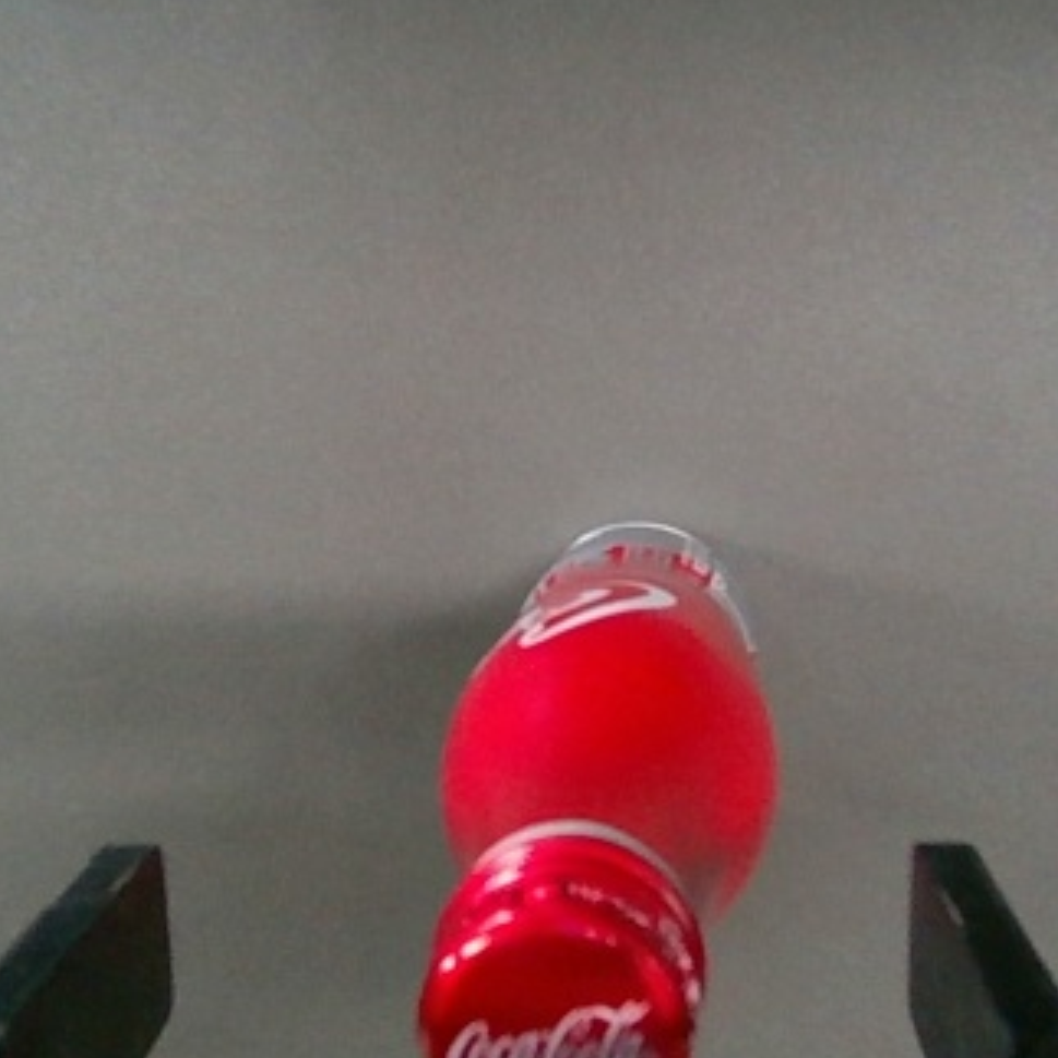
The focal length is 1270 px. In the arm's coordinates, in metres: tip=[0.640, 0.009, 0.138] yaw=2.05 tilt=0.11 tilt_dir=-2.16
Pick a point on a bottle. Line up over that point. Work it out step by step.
Bottle: pixel (607, 764)
Spot straight below the gripper: (525, 867)
Offset right in the picture ≈ 0.010 m
Offset up in the picture ≈ 0.013 m
Picture right, in the arm's axes = (cos(yaw), sin(yaw)) = (cos(2.05), sin(2.05)) = (-0.461, 0.887)
Picture up, in the arm's axes = (-sin(yaw), cos(yaw)) = (-0.887, -0.461)
Move = offset right × picture right + offset up × picture up = 0.010 × (-0.461, 0.887) + 0.013 × (-0.887, -0.461) = (-0.016, 0.003) m
Target = tip + move = (0.640, 0.009) + (-0.016, 0.003) = (0.624, 0.012) m
Distance to move = √((-0.016)² + 0.003²) = 0.016 m
Lined up before moving (within 0.02 m)? 0.016 < 0.02, so yes
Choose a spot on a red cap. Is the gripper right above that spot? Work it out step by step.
Red cap: pixel (558, 1049)
Spot straight below the gripper: (525, 867)
Offset right in the picture ≈ 0.007 m
Offset up in the picture ≈ -0.004 m
Picture right, in the arm's axes = (cos(yaw), sin(yaw)) = (cos(2.05), sin(2.05)) = (-0.461, 0.887)
Picture up, in the arm's axes = (-sin(yaw), cos(yaw)) = (-0.887, -0.461)
Move = offset right × picture right + offset up × picture up = 0.007 × (-0.461, 0.887) + (-0.004) × (-0.887, -0.461) = (0.000, 0.008) m
Target = tip + move = (0.640, 0.009) + (0.000, 0.008) = (0.640, 0.017) m
Distance to move = √(0.000² + 0.008²) = 0.008 m
Lined up (within 0.02 m)? 0.008 < 0.02, so yes
